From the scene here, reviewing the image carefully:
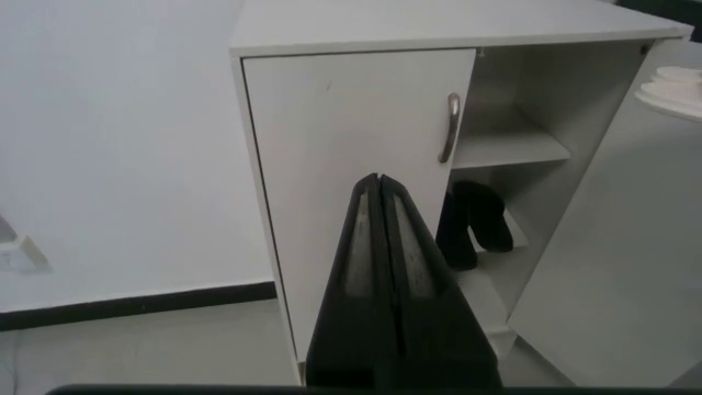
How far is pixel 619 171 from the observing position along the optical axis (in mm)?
584

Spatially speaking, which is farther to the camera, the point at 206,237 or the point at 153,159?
the point at 206,237

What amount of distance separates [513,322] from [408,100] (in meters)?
0.72

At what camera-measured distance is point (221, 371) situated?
100.3cm

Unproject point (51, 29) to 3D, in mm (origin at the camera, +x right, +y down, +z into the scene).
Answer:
(-525, -303, 630)

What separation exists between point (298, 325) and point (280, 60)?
53.5 cm

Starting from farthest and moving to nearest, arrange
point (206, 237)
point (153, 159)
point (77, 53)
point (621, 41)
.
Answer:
point (206, 237), point (153, 159), point (77, 53), point (621, 41)

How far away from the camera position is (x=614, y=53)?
566 millimetres

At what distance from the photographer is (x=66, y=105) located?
0.71m

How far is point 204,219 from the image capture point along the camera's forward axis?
0.94 metres

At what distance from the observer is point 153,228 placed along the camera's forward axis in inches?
36.59

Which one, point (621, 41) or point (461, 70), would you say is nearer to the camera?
point (461, 70)

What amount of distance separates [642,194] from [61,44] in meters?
1.02

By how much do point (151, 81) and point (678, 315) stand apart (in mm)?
1027

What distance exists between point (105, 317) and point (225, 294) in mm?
370

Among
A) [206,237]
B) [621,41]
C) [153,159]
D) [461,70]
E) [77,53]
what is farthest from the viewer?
[206,237]

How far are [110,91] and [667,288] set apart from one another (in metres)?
1.06

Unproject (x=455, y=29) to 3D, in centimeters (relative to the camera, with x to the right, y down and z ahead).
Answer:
(12.9, -21.1, 43.8)

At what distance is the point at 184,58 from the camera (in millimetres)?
691

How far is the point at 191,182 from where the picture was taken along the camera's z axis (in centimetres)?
86.2

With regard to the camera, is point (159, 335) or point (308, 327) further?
point (159, 335)

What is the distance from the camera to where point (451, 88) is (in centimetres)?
45.6

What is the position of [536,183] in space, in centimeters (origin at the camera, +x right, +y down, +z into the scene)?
(41.6, -3.9, 79.7)
